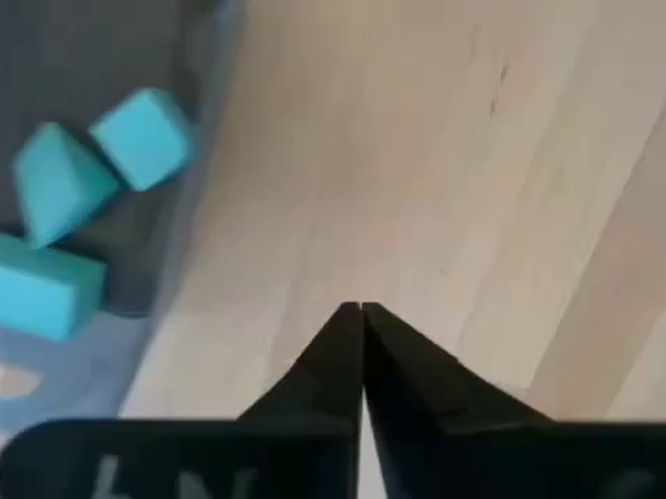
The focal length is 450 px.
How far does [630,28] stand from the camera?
0.647 feet

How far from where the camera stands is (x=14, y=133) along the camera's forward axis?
19.8cm

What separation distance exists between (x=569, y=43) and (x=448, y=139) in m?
0.064

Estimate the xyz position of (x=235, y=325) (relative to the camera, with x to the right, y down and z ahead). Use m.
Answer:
(-0.051, 0.039, 0.232)

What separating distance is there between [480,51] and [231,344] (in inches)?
7.26

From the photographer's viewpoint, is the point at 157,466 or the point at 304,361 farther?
the point at 304,361

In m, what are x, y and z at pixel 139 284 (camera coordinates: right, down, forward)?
(-0.099, 0.018, 0.223)

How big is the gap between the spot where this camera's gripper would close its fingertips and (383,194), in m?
0.115

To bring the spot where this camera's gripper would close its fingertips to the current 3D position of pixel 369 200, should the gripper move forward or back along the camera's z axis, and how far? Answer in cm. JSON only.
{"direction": "forward", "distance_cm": 10.5}

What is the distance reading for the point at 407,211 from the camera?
21.7cm

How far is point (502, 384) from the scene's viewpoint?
0.248m

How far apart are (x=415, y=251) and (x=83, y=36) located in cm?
17.9

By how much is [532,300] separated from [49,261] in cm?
23.5

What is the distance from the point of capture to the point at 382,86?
0.656 ft

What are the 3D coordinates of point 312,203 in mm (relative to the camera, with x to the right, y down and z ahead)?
(-10, -22, 214)

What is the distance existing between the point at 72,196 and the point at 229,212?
6.8 cm

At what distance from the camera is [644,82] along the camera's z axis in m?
0.204

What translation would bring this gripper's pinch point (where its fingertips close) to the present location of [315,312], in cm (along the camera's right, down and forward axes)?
(-1.4, 1.4, 12.2)

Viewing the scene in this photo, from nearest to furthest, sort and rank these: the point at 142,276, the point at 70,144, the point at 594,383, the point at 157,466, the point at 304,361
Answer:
1. the point at 157,466
2. the point at 304,361
3. the point at 70,144
4. the point at 142,276
5. the point at 594,383

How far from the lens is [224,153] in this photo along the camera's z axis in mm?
206

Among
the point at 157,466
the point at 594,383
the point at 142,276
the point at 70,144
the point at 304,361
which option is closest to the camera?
the point at 157,466

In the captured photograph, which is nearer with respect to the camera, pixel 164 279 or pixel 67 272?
pixel 67 272

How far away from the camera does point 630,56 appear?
0.200 m

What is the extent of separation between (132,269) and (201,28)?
11.9cm

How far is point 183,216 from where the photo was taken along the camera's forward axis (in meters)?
0.214

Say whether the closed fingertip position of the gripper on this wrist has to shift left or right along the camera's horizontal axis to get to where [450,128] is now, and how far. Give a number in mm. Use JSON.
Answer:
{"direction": "right", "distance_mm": 48}
